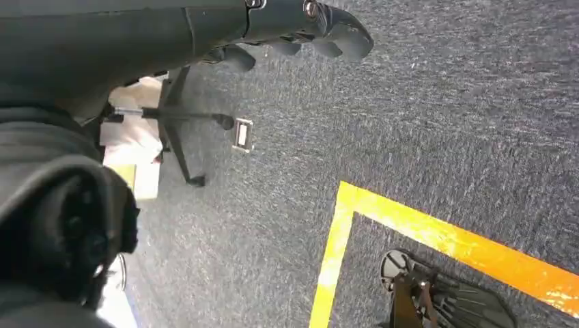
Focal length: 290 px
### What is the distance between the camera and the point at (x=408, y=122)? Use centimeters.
Roughly 53.1 centimeters.

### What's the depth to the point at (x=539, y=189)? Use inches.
Roughly 15.8 inches.

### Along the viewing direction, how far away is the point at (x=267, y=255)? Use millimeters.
Roughly 834 millimeters.

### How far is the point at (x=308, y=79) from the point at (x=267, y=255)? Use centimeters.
Roughly 49.3 centimeters.

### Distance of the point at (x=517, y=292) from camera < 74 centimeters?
Yes.

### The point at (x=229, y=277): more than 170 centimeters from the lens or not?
No.

